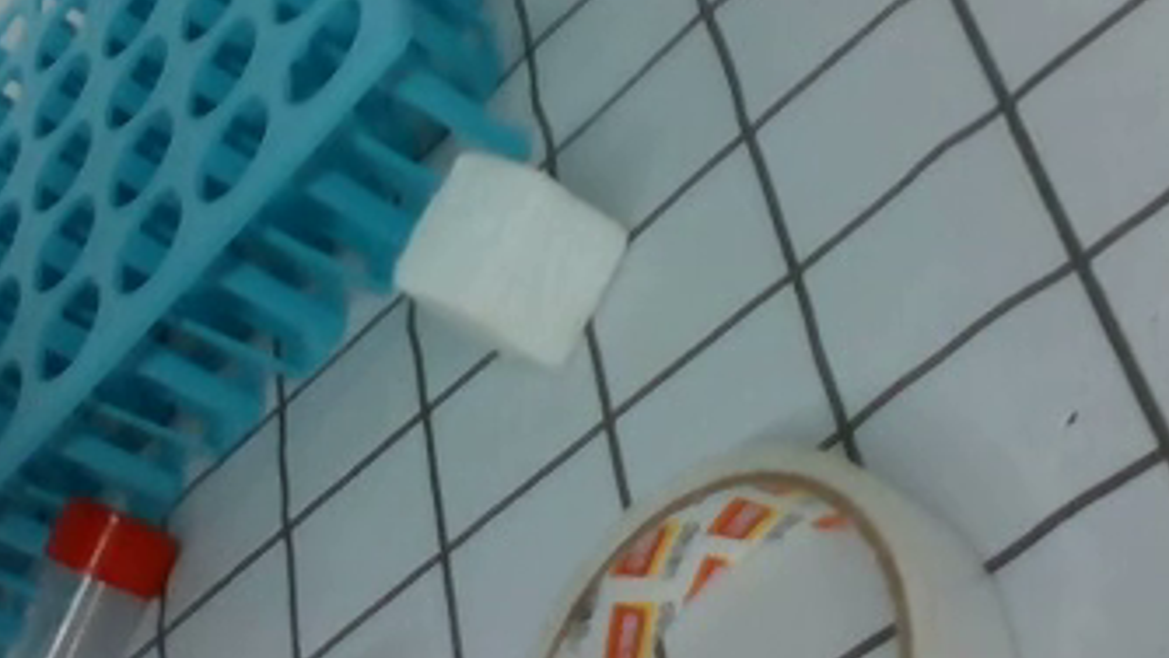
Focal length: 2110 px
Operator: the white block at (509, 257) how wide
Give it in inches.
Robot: I'd say 1.4 inches.
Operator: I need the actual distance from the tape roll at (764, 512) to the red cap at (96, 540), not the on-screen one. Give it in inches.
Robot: Estimated: 7.3 inches.
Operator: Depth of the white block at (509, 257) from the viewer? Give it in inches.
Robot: Maybe 15.0 inches.
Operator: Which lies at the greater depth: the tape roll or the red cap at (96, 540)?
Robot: The red cap, I'd say.
